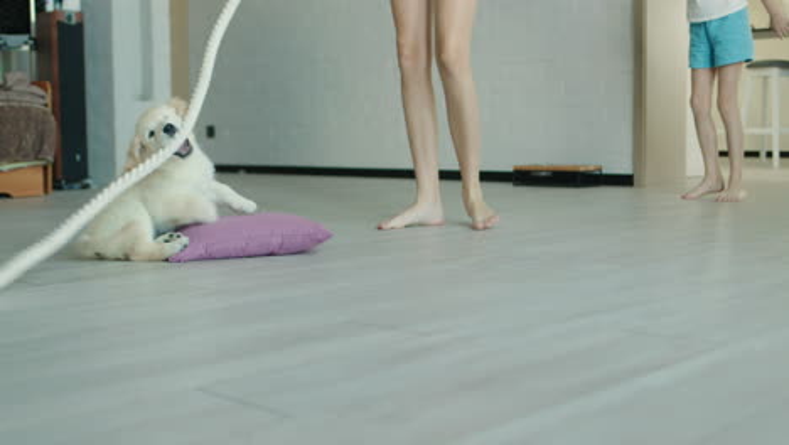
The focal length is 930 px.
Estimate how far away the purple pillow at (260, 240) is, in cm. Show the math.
Edges: (187, 243), (331, 233)
True span ~ 32.7 cm
Apparent span = sqrt((331 - 187)**2 + (243 - 233)**2) = 144 px
Distance = focal length * true span / apparent span = 930 * 32.7 / 144 = 211.2 cm
